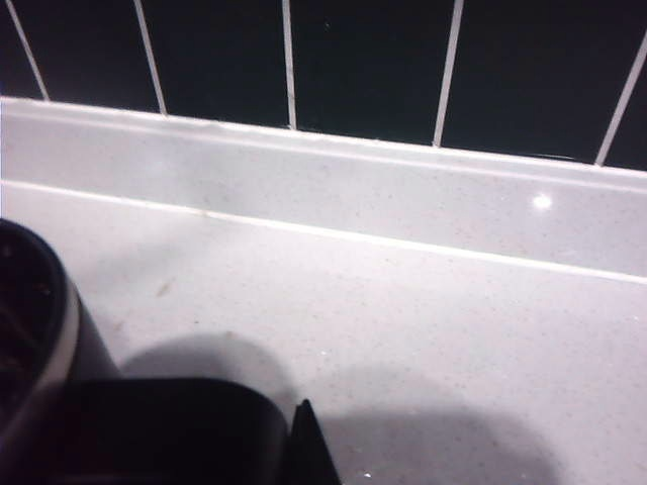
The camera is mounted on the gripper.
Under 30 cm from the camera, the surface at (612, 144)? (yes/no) yes
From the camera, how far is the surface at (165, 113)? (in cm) approximately 26.5 cm
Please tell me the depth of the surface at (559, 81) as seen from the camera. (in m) approximately 0.205 m
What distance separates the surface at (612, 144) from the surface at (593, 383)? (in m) approximately 0.109 m
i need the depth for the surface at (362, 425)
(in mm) approximately 181 mm
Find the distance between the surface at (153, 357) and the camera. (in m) approximately 0.205 m
